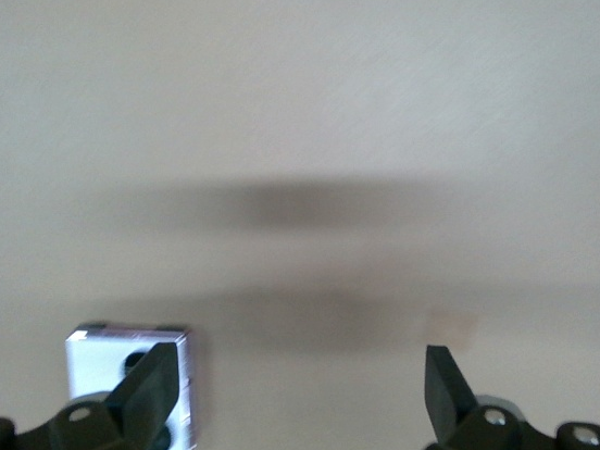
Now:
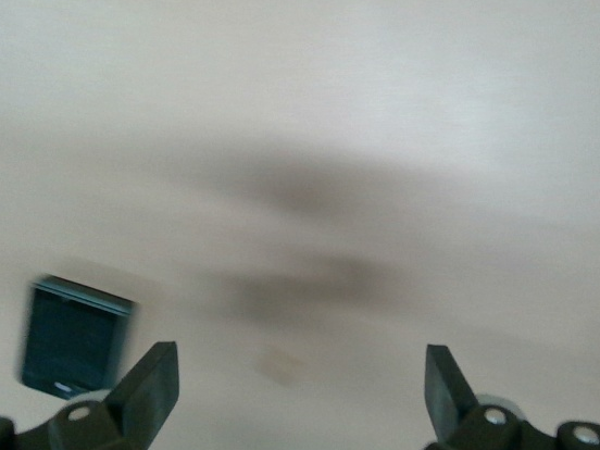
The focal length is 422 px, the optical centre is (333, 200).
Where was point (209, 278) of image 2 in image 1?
[341, 256]
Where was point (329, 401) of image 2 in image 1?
[515, 357]
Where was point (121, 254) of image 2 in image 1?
[234, 259]
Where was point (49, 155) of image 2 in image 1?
[127, 171]
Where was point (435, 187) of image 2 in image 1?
[574, 73]
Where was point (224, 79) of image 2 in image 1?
[302, 25]
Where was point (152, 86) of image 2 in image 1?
[223, 57]
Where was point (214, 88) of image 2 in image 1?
[293, 38]
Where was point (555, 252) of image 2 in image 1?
out of view
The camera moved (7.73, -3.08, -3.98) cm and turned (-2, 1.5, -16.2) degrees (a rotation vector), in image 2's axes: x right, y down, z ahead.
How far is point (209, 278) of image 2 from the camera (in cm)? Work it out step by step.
In image 1: (341, 256)
Lens distortion: small
With the camera's turn undone = (341, 256) rotated by (2, -1.5, 16.2) degrees = (316, 240)
Disparity in x = 316 − 209 = 107 px
Pixels from centre = 316 − 333 = -17 px
Depth = (focal length × move right − pixels from centre × move ahead) ÷ disparity = (422 × 7.73 − (-17) × (-3.98)) ÷ 107 = (3262.06 − 67.66) ÷ 107 = 3194.4 ÷ 107 = 29.9 cm
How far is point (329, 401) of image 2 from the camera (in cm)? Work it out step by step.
In image 1: (515, 357)
Lens distortion: small
With the camera's turn undone = (515, 357) rotated by (2, -1.5, 16.2) degrees = (452, 381)
Disparity in x = 452 − 329 = 123 px
Pixels from centre = 452 − 333 = 119 px
Depth = (focal length × move right − pixels from centre × move ahead) ÷ disparity = (422 × 7.73 − 119 × (-3.98)) ÷ 123 = (3262.06 − (-473.62)) ÷ 123 = 3735.68 ÷ 123 = 30.4 cm
